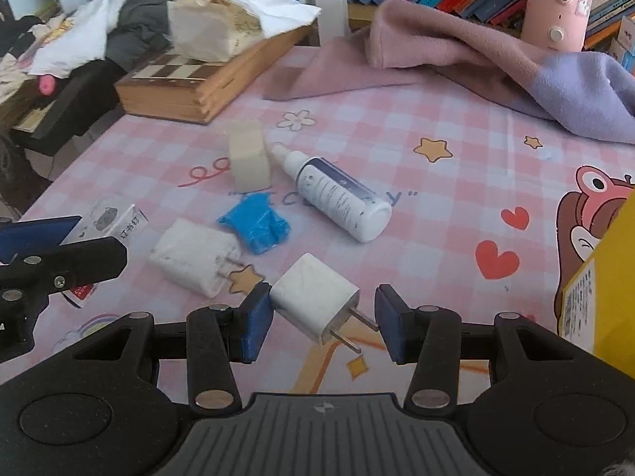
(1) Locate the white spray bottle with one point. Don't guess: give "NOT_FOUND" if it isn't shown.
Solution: x=339, y=197
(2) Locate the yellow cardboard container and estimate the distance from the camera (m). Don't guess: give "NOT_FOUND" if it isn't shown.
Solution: x=630, y=271, 0.126 meters
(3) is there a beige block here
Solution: yes
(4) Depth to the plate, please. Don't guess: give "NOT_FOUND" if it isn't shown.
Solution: NOT_FOUND
